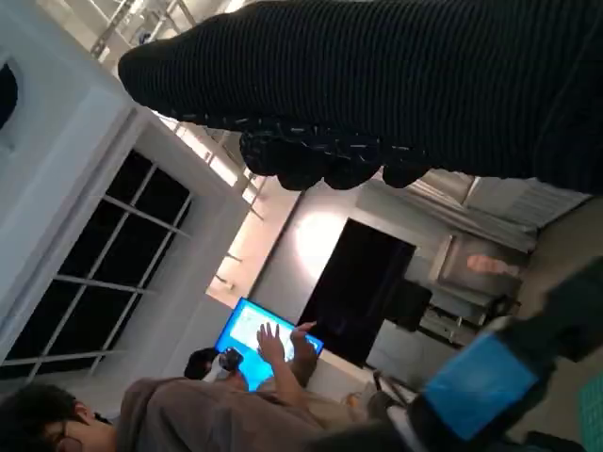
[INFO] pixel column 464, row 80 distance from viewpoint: 6.1cm
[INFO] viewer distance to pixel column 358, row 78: 6.5cm
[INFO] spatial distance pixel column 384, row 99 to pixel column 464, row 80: 1.3cm
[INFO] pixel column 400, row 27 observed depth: 6.3cm
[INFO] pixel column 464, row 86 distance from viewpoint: 6.1cm
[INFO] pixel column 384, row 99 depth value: 6.4cm
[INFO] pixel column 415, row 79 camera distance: 6.2cm
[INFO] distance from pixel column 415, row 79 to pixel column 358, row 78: 1.0cm
